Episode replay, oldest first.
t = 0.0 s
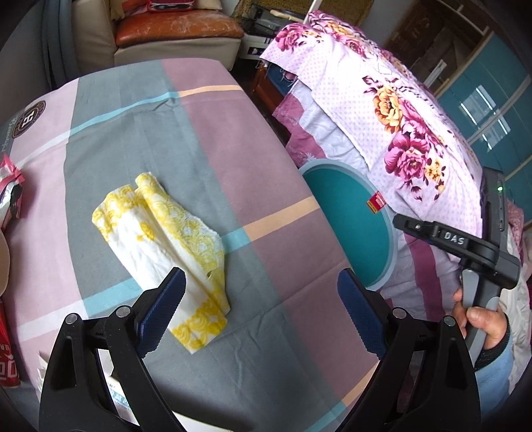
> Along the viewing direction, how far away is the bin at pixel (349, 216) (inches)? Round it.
17 inches
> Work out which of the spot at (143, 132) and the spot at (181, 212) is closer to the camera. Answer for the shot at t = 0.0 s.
The spot at (181, 212)
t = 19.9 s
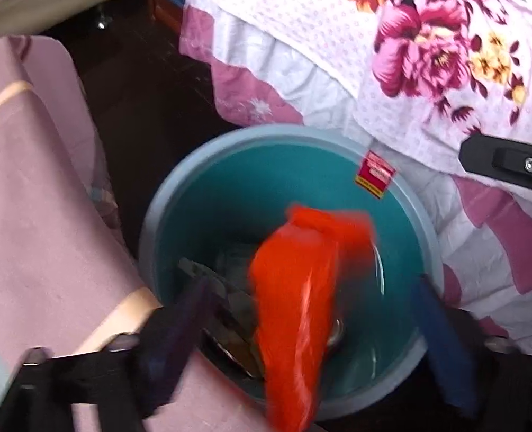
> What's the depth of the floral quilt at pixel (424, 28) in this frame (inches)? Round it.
9 inches
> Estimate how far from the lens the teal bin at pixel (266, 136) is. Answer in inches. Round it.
11 inches
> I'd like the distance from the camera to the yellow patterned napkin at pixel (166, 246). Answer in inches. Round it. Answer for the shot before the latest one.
5 inches
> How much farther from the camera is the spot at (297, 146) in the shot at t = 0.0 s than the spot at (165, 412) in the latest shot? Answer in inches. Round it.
19 inches
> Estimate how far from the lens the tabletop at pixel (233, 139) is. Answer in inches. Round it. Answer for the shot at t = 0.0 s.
8 inches
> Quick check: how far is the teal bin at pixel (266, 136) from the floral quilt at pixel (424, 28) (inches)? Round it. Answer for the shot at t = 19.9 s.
7 inches
